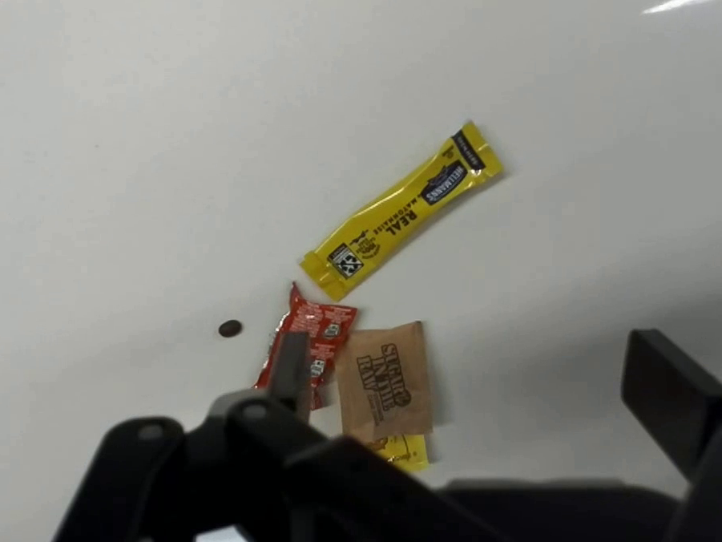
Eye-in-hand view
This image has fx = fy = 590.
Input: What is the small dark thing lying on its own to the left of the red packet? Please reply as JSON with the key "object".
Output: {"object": "small dark brown oval item that looks like a bean"}
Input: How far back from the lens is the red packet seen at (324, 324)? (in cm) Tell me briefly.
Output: 29.5 cm from the camera.
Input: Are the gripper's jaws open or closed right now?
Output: The gripper is open, with its jaws spread wide apart.
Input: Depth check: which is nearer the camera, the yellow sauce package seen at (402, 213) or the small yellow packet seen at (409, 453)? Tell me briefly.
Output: The yellow sauce package is the nearer one.
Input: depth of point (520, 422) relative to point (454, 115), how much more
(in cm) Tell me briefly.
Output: 5.9 cm, approximately.
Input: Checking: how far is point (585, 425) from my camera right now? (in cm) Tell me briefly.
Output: The depth is 34.6 cm.
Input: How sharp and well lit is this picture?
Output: Fairly clear, slightly soft, dim lighting
